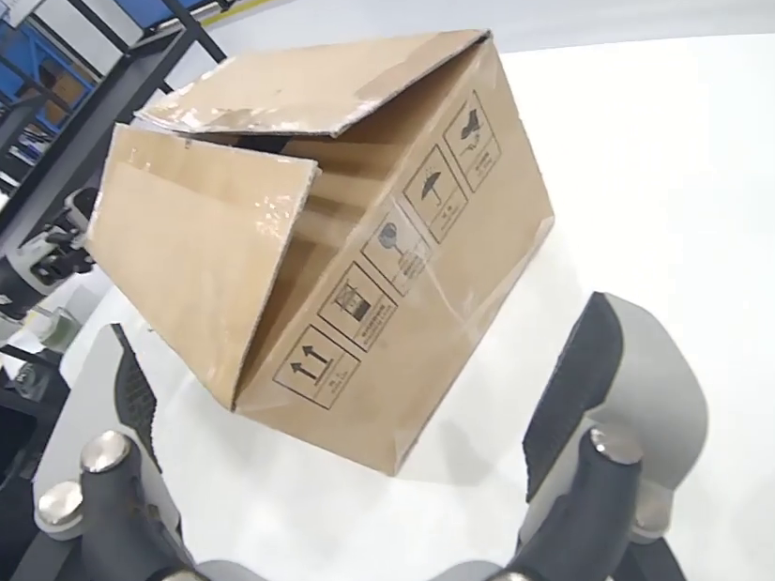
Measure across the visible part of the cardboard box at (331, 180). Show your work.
True size ≈ 22.8 cm
Opposite edges: (203, 383), (424, 35)
Size in pixels = √((424 − 203)² + (383 − 35)²) = 412 px
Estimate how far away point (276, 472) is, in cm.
37.1
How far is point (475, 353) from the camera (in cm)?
33.8
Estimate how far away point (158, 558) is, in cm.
6.4
